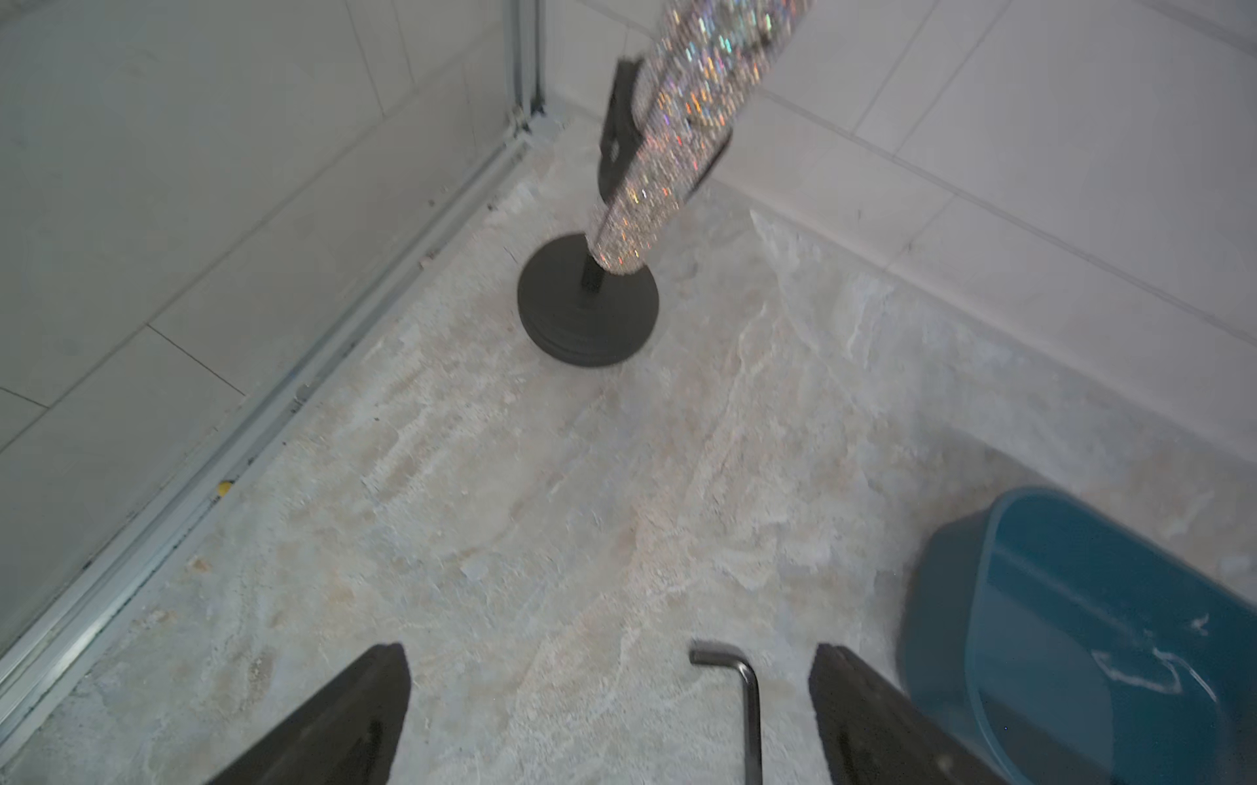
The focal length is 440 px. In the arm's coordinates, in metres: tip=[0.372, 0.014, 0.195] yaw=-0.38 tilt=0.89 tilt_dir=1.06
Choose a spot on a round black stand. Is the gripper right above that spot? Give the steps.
Round black stand: pixel (587, 299)
Where the gripper would land: (563, 635)
Error right in the picture ≈ 0.008 m
Error up in the picture ≈ 0.214 m
Picture right, in the arm's axes = (cos(yaw), sin(yaw)) = (cos(-0.38), sin(-0.38)) = (0.929, -0.371)
Picture up, in the arm's axes = (-sin(yaw), cos(yaw)) = (0.371, 0.929)
Move = error right * picture right + error up * picture up = 0.008 * (0.929, -0.371) + 0.214 * (0.371, 0.929) = (0.087, 0.196) m
Target = tip + move = (0.372, 0.014) + (0.087, 0.196) = (0.459, 0.210) m
Distance to move = sqrt(0.087^2 + 0.196^2) = 0.214 m
Lined up (within 0.02 m)? 0.214 >= 0.02, so no
